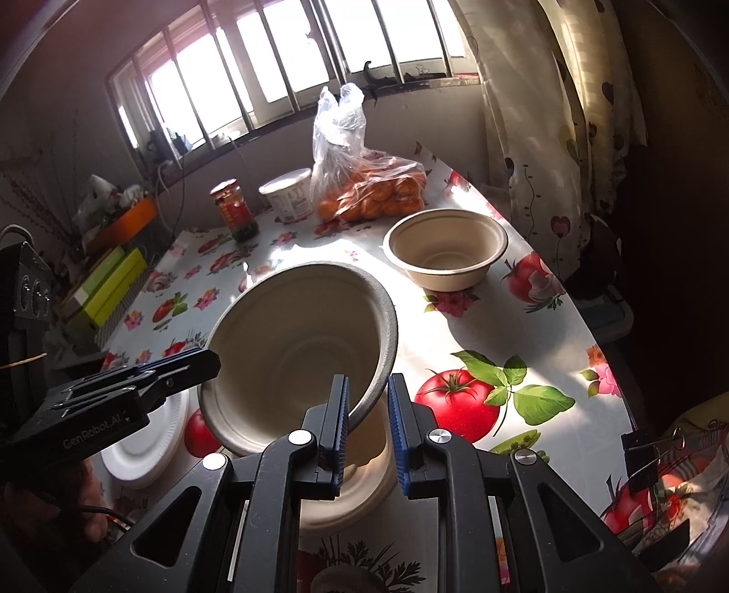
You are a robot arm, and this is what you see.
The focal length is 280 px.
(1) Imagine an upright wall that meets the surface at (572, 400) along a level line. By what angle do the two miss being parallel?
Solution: about 90°
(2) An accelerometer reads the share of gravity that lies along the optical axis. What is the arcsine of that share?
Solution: about 39°
